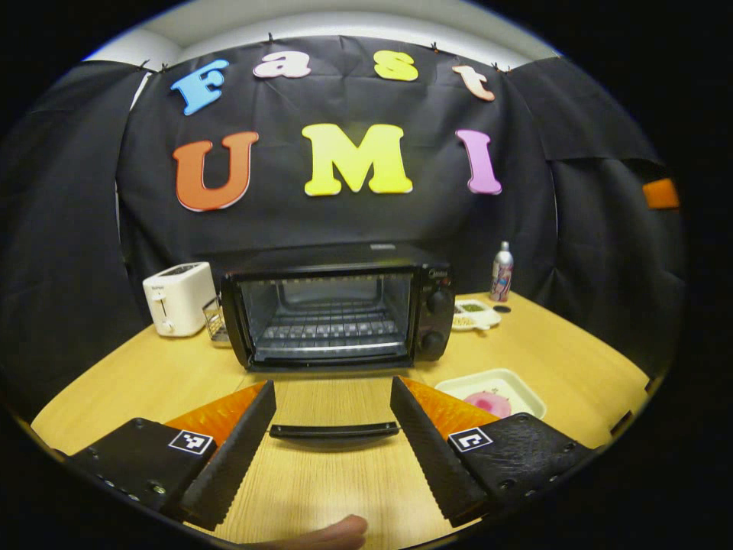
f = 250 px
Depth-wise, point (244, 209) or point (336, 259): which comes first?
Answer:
point (336, 259)
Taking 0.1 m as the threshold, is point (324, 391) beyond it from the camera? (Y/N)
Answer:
Y
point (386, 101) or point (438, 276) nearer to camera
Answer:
point (438, 276)
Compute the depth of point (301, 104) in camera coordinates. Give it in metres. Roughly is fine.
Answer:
around 0.62 m
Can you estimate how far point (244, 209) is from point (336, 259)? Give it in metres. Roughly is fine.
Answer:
around 0.48 m
